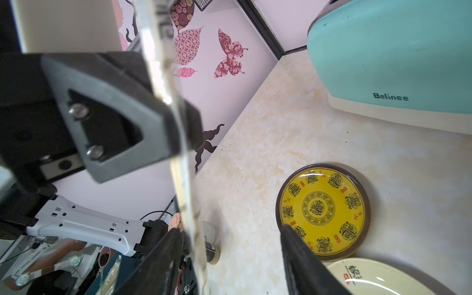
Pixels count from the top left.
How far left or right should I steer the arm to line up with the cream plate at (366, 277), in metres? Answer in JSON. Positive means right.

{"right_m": 0.165}

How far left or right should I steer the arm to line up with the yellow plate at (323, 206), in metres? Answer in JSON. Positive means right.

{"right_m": 0.158}

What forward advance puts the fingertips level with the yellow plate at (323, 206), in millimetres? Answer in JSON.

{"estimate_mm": 145}

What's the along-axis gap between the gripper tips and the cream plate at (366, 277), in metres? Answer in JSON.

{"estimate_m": 0.050}

